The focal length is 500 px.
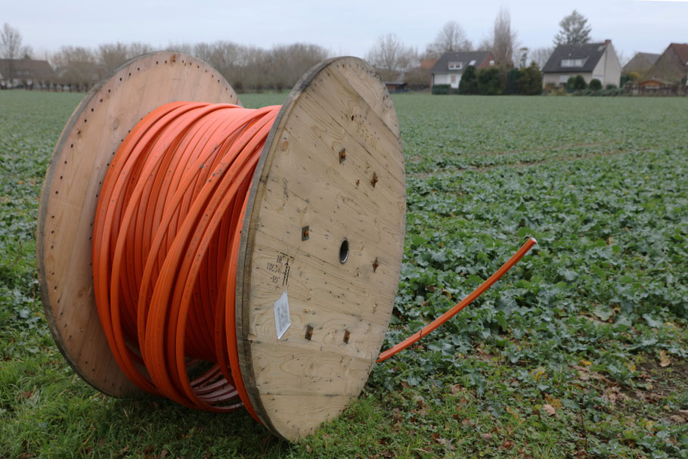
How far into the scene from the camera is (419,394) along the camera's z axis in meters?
3.23

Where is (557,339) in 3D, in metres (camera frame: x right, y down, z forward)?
(1.65, 0.85, 3.88)

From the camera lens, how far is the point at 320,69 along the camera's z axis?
2.27 metres

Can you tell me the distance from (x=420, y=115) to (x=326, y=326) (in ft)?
82.4

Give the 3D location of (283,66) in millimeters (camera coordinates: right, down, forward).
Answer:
(-7726, -20634, 63594)

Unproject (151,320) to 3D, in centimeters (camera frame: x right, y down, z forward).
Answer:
(-92, 44, 239)

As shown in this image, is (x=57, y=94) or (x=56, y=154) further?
(x=57, y=94)

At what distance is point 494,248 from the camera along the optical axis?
5.32 metres

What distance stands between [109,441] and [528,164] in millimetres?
11361

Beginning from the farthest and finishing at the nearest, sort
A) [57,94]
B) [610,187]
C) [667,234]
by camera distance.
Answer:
1. [57,94]
2. [610,187]
3. [667,234]

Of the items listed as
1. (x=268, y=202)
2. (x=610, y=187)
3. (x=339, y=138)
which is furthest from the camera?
(x=610, y=187)

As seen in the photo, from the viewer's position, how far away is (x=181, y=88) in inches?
130

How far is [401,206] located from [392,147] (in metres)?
0.43

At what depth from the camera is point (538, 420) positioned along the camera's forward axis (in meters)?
3.04

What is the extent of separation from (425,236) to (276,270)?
12.8 ft

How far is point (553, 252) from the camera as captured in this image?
5660 mm

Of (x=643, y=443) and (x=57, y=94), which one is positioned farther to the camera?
(x=57, y=94)

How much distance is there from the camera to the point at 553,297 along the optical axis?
4488 millimetres

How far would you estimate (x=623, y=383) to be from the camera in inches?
137

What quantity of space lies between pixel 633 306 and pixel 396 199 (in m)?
2.68

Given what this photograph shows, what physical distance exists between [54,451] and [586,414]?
3.05 m

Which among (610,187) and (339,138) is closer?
(339,138)

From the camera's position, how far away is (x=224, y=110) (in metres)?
3.08
